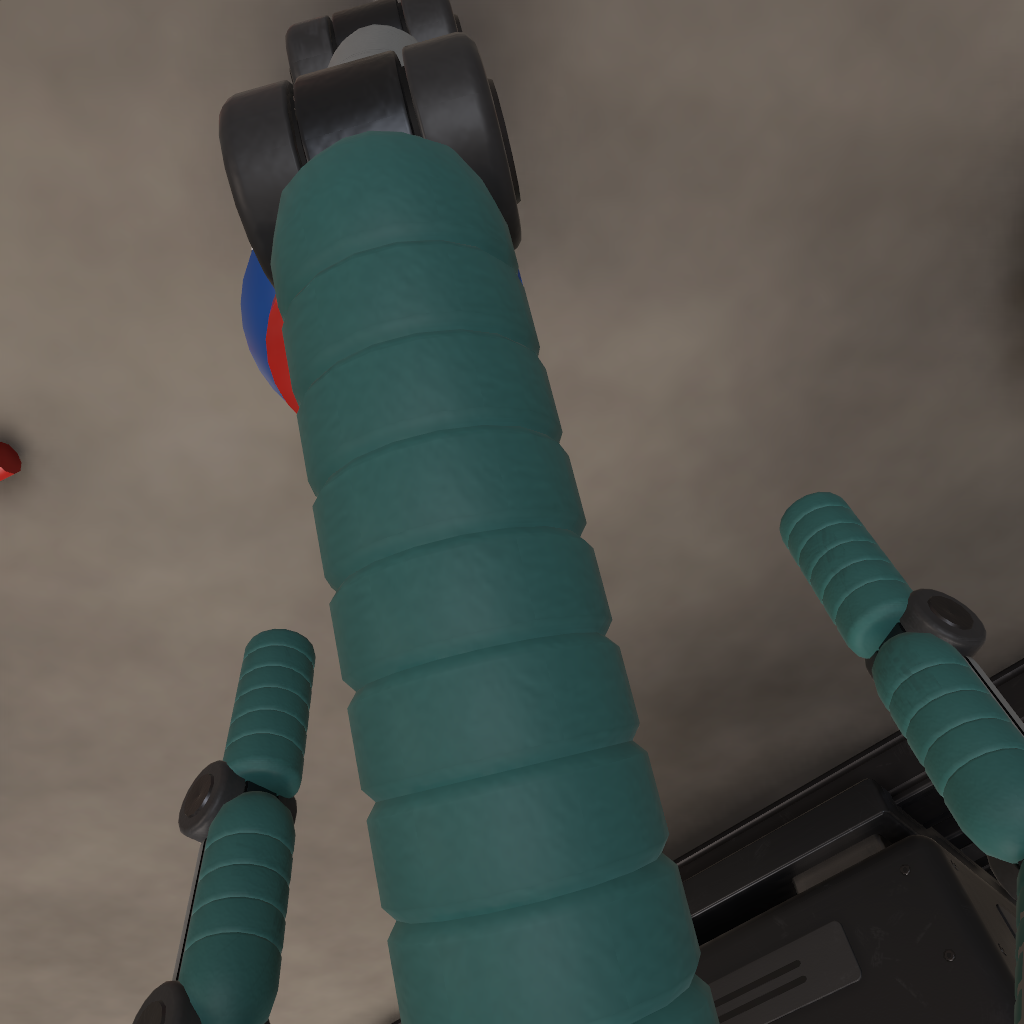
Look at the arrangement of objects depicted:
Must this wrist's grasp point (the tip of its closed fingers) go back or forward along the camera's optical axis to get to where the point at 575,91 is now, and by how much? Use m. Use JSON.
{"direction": "forward", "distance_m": 0.114}

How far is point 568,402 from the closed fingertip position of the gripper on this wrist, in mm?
191

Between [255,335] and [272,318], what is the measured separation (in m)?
0.018

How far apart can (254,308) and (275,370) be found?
1.7cm

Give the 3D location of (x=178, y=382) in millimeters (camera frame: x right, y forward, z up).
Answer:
(-130, 336, 50)

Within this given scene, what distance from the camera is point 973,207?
331mm

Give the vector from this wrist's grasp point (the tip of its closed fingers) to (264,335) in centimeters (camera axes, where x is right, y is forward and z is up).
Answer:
(-5.6, 2.4, 2.9)

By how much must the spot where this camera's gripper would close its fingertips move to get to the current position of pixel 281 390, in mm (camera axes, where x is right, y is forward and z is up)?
(-51, 21, 16)

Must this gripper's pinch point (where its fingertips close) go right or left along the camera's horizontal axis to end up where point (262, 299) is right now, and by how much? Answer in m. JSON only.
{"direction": "left", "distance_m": 0.055}

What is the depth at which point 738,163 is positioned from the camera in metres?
0.310

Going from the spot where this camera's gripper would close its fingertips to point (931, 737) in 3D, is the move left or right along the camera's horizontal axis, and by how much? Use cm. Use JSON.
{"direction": "right", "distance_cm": 7.0}

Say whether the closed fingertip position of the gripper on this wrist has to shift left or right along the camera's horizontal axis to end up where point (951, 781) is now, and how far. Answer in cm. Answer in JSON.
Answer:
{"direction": "right", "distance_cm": 7.1}

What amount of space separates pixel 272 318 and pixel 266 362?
0.022 m

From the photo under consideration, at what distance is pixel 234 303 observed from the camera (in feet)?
1.048

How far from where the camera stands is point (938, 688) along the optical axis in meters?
0.145

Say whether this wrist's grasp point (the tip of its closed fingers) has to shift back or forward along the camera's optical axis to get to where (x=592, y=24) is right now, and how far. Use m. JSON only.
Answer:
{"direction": "forward", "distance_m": 0.102}

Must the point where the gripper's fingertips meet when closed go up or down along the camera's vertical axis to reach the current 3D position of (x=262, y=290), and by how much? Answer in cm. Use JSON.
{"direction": "up", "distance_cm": 3.9}

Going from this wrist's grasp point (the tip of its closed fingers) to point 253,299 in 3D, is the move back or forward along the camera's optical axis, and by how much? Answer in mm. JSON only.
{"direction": "forward", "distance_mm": 22}

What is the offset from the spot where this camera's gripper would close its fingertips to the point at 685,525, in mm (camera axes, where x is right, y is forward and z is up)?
(84, 234, -18)

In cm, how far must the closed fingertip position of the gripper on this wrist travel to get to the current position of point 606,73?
17.8
